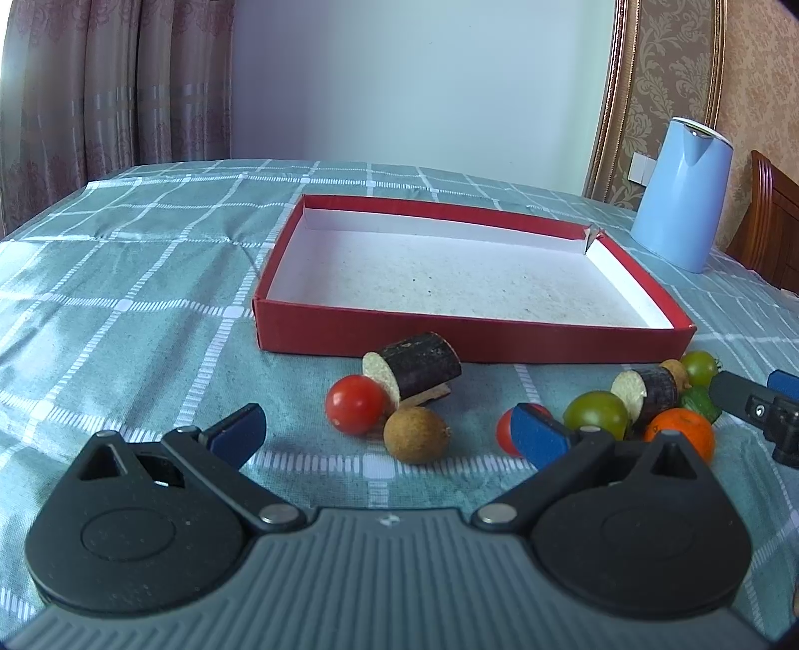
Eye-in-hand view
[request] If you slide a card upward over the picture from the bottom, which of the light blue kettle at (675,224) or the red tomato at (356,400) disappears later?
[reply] The light blue kettle.
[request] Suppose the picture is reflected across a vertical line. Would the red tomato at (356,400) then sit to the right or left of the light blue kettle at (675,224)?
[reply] Right.
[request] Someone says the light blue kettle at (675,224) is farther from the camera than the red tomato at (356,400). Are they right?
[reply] Yes.
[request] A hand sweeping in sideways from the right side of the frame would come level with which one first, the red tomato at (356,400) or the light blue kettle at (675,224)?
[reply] The light blue kettle.
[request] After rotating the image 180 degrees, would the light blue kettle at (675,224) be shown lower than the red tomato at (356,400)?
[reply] Yes.
